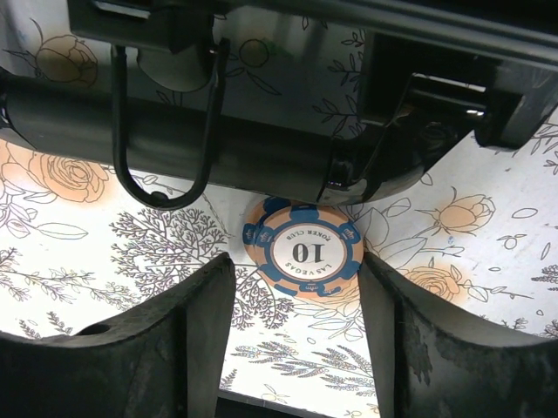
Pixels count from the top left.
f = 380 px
> Of point [90, 30] and point [15, 306], which one is farther from the camera?
Point [15, 306]
> Of point [128, 70] and point [0, 389], which one is farther from the camera?
Point [128, 70]
> Of point [310, 364] and point [265, 202], which one is farther from the camera?
Point [310, 364]
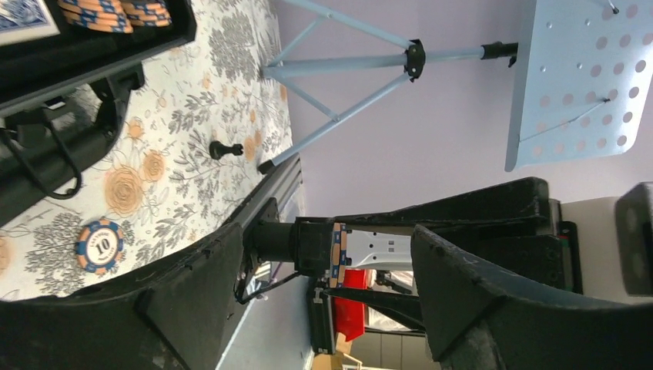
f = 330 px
> Of point [503, 203] and point [217, 277], which one is farther from the camera?
Point [503, 203]
> Of point [522, 230] and point [380, 183], which one is farther from the camera?
Point [380, 183]
> Of point [492, 284] and point [528, 163], which one is farther from the camera?
Point [528, 163]
